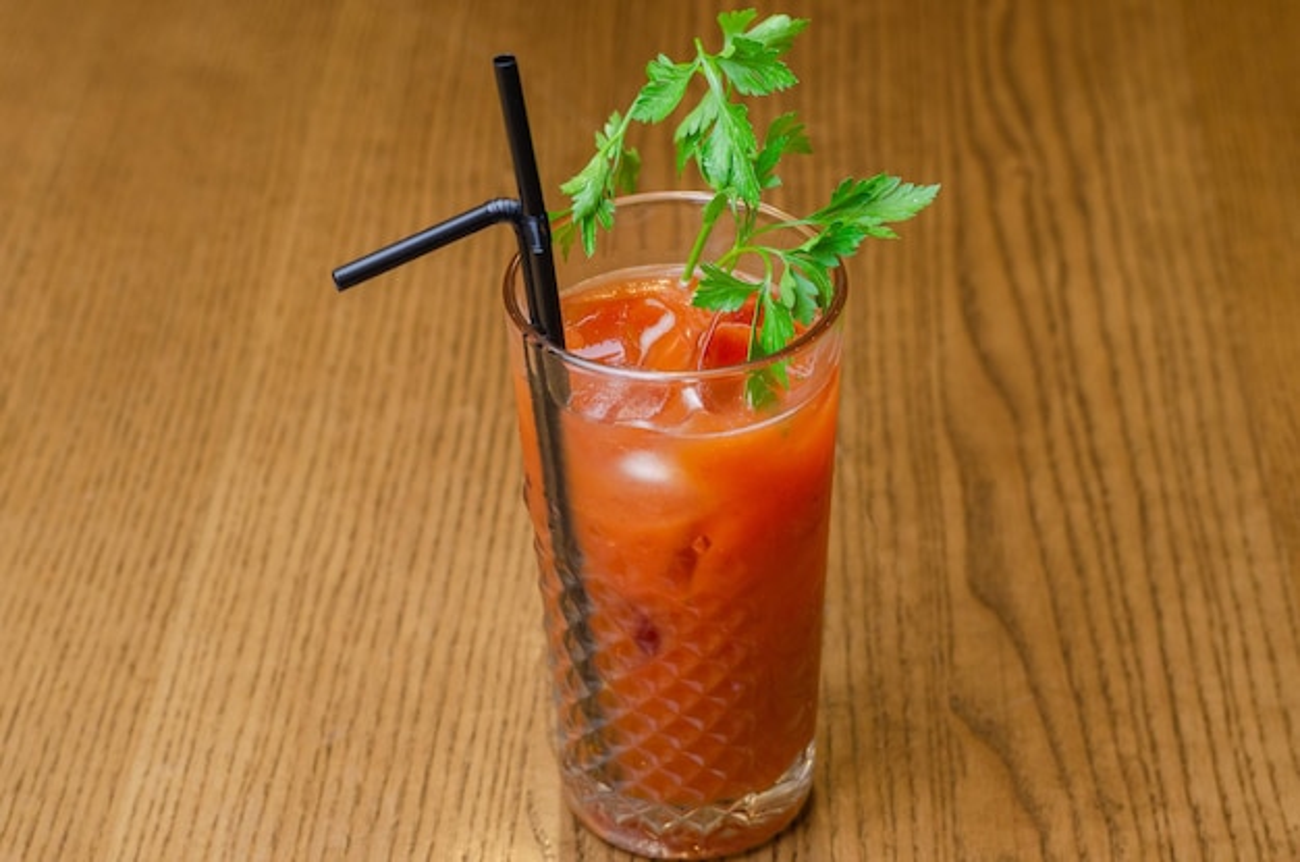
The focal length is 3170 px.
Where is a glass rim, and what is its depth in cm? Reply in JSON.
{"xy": [680, 374], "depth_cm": 70.3}
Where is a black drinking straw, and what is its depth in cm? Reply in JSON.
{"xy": [534, 360], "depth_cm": 72.4}
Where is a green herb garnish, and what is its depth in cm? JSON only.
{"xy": [738, 179], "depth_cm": 71.2}
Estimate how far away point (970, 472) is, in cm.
89.3
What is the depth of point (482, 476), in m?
0.898
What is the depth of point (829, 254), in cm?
71.6
